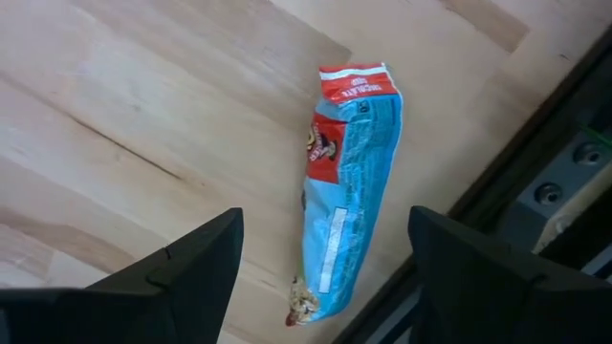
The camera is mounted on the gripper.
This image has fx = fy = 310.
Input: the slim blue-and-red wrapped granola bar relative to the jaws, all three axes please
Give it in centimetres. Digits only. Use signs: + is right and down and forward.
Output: (0.7, -0.3, 2.3)
